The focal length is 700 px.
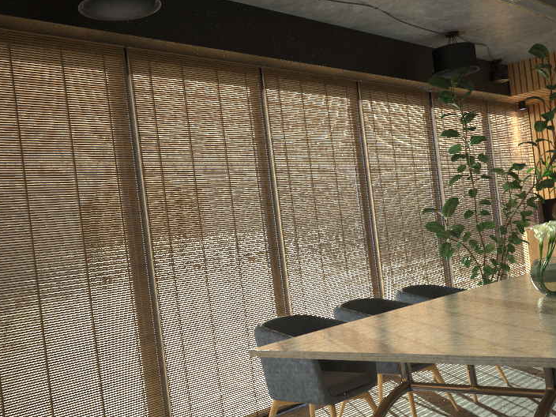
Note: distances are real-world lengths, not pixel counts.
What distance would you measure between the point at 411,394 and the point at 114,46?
337 cm

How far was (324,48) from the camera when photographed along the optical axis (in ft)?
21.9

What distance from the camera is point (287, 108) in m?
6.55

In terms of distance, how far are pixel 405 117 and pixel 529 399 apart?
361 centimetres

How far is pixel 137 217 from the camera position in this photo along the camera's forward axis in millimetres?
5249

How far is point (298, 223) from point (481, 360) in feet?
12.2

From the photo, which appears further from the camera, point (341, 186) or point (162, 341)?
point (341, 186)

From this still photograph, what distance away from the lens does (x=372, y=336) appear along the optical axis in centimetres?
374

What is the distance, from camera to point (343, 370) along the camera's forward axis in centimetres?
499

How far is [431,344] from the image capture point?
10.7ft

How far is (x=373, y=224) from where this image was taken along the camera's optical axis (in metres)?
7.38

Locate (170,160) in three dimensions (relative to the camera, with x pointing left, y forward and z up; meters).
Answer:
(0.83, 5.46, 0.37)

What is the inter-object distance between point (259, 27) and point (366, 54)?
1544 millimetres

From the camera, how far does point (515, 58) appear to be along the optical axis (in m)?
9.31

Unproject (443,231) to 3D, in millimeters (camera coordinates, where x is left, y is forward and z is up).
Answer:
(-1888, 8018, -268)

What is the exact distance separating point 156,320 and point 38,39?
2137 mm

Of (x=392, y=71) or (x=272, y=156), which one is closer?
(x=272, y=156)

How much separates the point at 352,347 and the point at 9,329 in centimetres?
224

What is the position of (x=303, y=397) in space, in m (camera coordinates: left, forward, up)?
(-0.17, 4.53, -1.24)

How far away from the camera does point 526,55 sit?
9206 mm

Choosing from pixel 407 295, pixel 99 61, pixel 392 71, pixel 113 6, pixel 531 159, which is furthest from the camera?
pixel 531 159

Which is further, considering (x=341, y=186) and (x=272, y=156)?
(x=341, y=186)

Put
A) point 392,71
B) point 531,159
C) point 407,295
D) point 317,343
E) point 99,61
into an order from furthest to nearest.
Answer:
point 531,159
point 392,71
point 407,295
point 99,61
point 317,343
